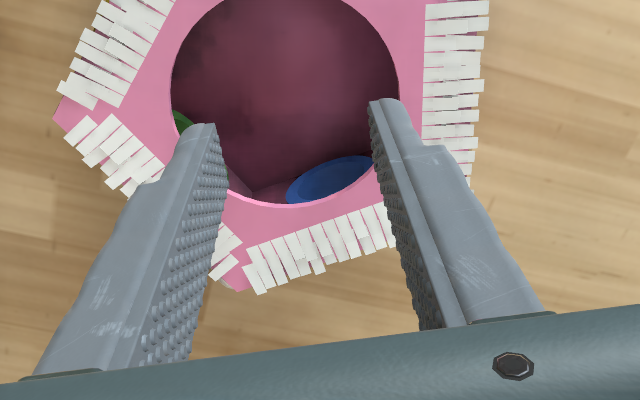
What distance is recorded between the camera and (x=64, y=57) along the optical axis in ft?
1.079

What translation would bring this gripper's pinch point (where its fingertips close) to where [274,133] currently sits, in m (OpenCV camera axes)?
(-0.018, -0.019, 0.141)

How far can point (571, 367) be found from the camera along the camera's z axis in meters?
0.070

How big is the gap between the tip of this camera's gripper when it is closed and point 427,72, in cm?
6.6

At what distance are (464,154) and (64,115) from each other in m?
0.163

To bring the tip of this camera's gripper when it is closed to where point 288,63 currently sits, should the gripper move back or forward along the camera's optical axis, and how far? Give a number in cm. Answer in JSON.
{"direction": "forward", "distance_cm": 12.4}

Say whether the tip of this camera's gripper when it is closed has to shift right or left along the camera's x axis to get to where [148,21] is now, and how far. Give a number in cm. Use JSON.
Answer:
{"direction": "left", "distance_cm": 5.6}

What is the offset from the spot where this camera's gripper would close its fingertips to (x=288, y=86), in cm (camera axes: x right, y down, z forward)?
(-0.9, -4.4, 12.9)

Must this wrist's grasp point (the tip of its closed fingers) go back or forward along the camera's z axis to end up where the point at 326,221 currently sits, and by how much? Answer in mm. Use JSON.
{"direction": "forward", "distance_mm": 59}

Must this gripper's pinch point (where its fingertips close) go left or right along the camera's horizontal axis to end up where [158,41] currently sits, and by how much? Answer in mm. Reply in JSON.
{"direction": "left", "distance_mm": 53}

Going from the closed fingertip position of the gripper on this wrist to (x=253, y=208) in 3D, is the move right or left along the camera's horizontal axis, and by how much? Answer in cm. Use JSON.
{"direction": "left", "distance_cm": 2.1}

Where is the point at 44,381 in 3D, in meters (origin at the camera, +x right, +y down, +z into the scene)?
(-0.036, 0.024, 0.080)

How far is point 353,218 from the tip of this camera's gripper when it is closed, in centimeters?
6.8

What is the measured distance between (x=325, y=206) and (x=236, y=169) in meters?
0.110

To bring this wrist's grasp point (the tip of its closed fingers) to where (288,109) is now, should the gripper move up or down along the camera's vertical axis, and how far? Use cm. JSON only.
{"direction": "up", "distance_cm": 3.2}

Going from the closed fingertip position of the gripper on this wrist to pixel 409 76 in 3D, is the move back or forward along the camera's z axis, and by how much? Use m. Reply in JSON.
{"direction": "forward", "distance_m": 0.031}

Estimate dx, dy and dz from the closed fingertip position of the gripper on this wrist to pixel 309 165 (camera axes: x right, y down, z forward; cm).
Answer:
(0.2, -0.1, 15.1)

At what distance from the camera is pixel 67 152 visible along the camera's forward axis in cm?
35.4

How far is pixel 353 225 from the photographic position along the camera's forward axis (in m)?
0.267

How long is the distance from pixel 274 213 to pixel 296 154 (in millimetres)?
97
